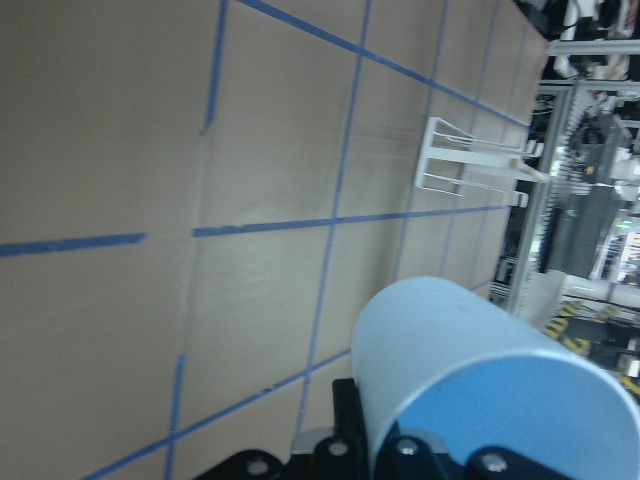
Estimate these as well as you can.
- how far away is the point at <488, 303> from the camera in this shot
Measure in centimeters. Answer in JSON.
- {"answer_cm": 16.0}
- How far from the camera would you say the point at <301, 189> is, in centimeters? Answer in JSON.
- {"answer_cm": 60.4}
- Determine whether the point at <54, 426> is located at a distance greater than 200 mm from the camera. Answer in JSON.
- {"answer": true}
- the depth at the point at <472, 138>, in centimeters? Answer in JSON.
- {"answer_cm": 104.5}
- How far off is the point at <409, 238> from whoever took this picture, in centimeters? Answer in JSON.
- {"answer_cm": 91.1}
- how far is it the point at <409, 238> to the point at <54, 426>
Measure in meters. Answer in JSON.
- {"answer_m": 0.670}
